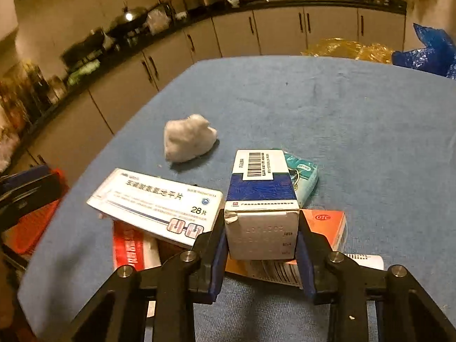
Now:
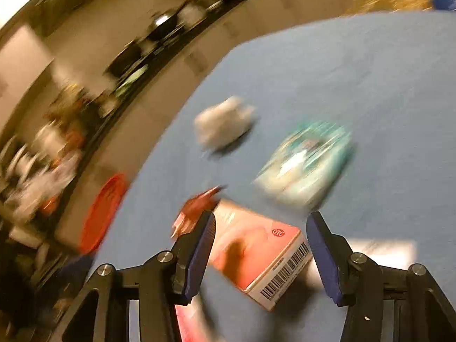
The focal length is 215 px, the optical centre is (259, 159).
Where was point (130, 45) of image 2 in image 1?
[94, 33]
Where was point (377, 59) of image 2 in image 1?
[344, 101]
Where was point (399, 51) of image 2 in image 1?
[364, 97]
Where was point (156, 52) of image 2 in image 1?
[117, 48]
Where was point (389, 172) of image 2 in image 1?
[355, 201]
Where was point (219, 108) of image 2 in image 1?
[191, 120]
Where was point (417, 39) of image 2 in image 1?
[381, 89]
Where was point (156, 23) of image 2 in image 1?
[125, 18]
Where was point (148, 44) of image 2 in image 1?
[109, 38]
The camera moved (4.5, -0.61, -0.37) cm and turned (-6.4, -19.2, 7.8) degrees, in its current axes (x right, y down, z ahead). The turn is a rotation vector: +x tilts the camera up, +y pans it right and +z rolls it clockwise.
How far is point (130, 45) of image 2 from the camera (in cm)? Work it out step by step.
In image 1: (94, 33)
Lens distortion: too large to triangulate
Estimated depth ≈ 88.1 cm
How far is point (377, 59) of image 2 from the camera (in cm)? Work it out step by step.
In image 1: (344, 101)
Lens distortion: too large to triangulate
Estimated depth ≈ 23.6 cm
